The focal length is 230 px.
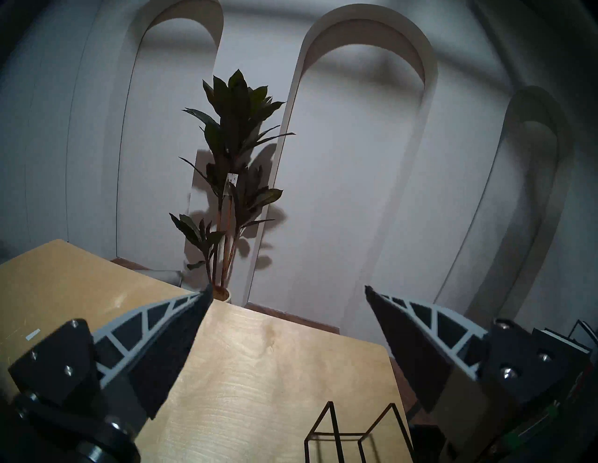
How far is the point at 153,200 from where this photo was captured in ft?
5.627

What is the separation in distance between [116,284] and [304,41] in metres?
1.470

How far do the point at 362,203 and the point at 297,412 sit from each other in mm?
1343

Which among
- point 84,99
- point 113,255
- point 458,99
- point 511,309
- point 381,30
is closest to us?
point 458,99

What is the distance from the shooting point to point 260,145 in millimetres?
1332

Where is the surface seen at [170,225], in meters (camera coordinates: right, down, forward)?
(-0.991, -0.041, 1.754)

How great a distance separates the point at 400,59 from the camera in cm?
126.9

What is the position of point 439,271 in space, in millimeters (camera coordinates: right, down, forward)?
(960, 274, 1413)

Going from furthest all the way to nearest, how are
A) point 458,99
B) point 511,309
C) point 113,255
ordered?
point 113,255 > point 511,309 > point 458,99

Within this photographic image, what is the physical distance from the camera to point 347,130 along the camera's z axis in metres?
1.432

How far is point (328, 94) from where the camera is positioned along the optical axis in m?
1.387

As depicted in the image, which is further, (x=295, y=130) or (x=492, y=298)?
(x=492, y=298)

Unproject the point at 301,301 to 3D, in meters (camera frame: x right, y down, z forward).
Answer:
(0.059, 0.572, 1.811)

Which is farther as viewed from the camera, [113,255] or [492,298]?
[113,255]

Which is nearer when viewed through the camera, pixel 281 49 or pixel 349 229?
pixel 281 49

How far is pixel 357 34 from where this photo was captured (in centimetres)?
125.8

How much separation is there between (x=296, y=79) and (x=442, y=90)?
857 millimetres

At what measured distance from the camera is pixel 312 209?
160.3cm

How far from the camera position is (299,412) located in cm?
40.7

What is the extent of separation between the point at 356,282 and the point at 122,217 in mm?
2022

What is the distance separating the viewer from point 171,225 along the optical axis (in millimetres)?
1751

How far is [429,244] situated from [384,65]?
1168 millimetres

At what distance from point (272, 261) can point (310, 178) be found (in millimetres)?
689
